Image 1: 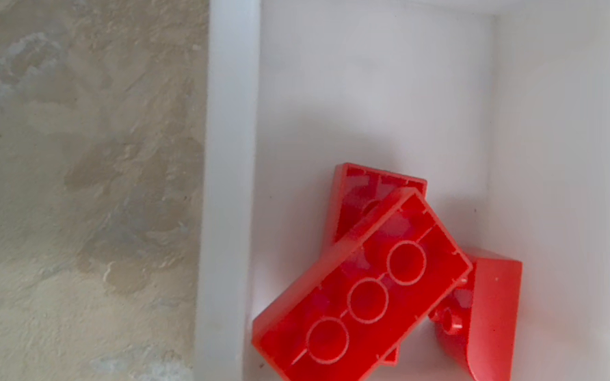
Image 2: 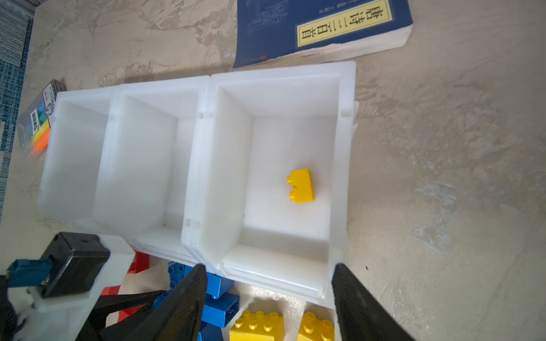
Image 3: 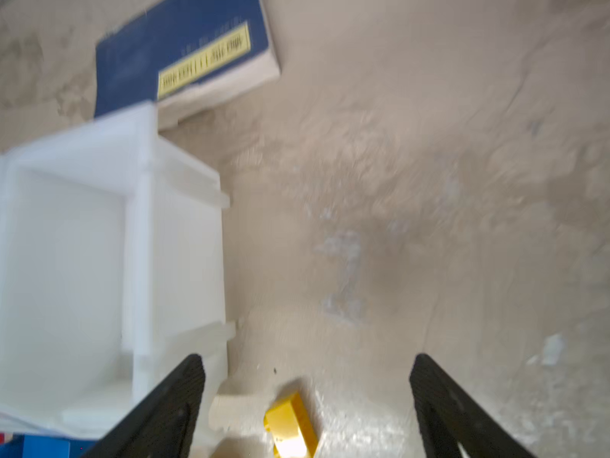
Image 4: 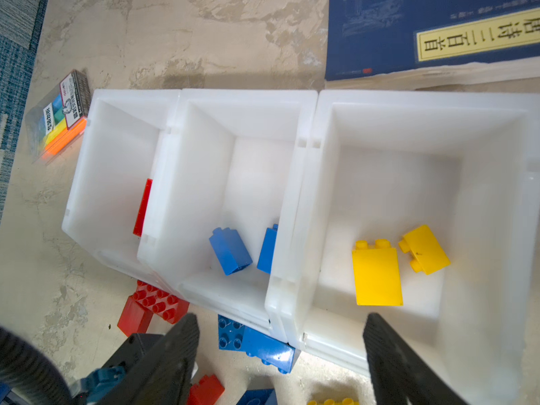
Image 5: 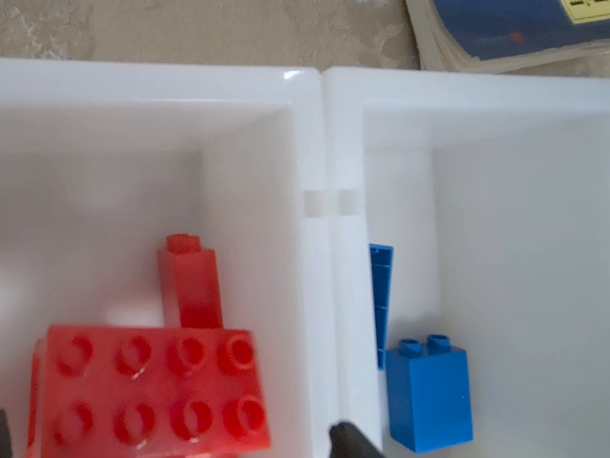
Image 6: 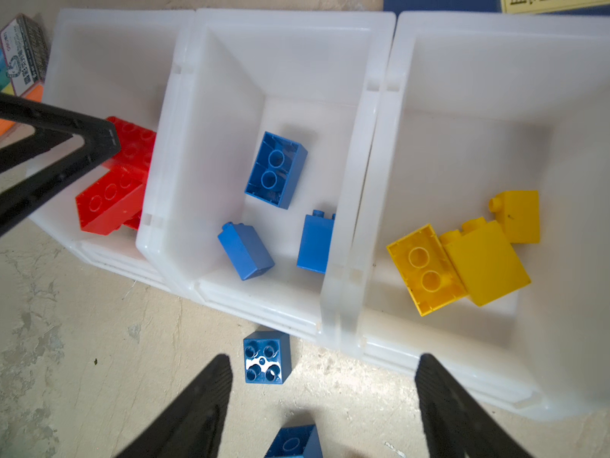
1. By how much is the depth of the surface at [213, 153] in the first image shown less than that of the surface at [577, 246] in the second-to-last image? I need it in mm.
95 millimetres
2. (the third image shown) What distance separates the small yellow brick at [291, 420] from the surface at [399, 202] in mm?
144 millimetres
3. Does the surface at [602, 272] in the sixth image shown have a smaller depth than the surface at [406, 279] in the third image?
Yes
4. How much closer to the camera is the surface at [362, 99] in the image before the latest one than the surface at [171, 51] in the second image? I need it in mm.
174 millimetres
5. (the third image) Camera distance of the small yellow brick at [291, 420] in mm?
157 millimetres
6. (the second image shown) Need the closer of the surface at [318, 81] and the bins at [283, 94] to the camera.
The surface at [318, 81]
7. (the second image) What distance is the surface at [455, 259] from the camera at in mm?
165 millimetres
